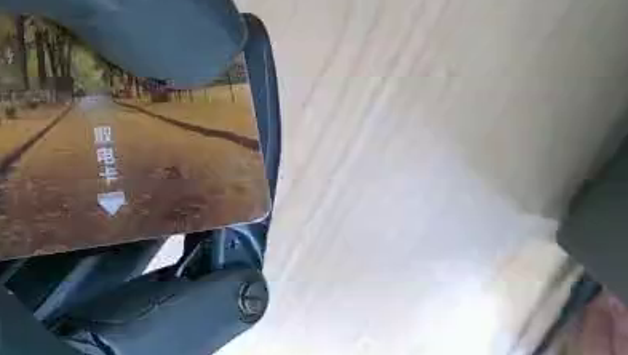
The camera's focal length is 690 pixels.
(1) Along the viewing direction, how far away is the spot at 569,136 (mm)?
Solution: Approximately 284 mm.
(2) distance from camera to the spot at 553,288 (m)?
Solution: The depth is 0.339 m.
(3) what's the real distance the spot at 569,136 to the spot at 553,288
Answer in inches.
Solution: 3.4 in or so.
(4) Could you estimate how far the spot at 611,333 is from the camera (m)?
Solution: Around 0.340 m.
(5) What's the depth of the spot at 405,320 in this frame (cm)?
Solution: Roughly 28.7 cm from the viewpoint.
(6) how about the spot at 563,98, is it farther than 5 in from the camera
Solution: yes
